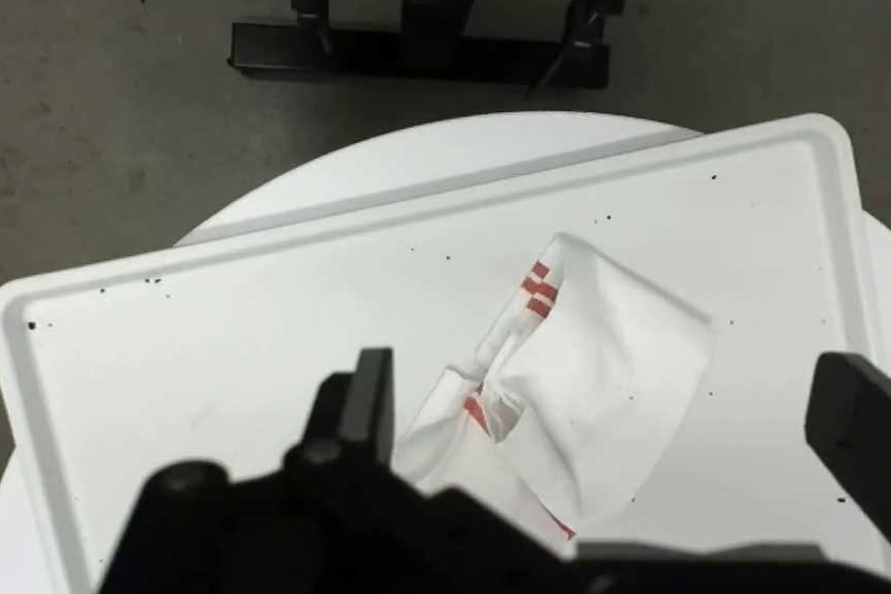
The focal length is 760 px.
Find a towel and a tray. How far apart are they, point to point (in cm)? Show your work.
Towel: at (599, 437), depth ≈ 58.4 cm
Tray: at (227, 354), depth ≈ 59.4 cm
Offset across the image ≈ 29.6 cm
Depth offset = 59.4 − 58.4 = 1.0 cm
Total distance = √(offset across the image² + depth offset²) = √(29.6² + 1.0²) = 29.6 cm
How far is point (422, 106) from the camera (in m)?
1.381
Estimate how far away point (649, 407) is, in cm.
58.6
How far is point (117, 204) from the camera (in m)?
1.382
